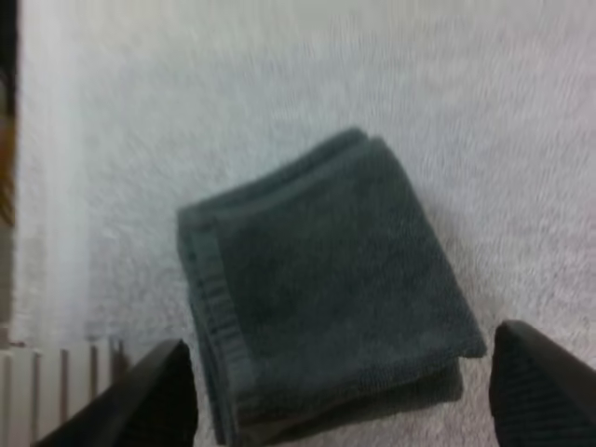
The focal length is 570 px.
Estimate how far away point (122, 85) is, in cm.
41.6
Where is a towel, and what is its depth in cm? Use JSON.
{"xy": [333, 318], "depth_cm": 33.4}
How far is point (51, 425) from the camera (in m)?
0.353
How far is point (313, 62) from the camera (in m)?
0.407
